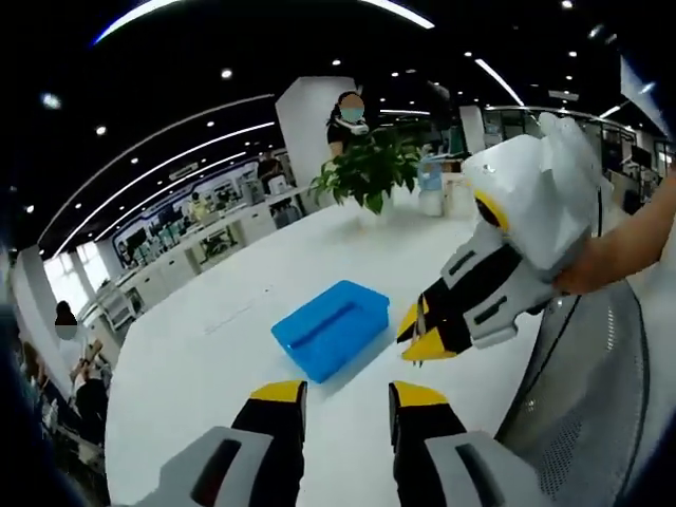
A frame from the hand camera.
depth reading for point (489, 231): 5.8 inches
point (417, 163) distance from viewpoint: 25.6 inches
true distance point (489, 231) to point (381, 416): 9.2 inches
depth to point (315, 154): 106.0 inches
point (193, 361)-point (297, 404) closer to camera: point (297, 404)
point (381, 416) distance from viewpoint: 9.0 inches
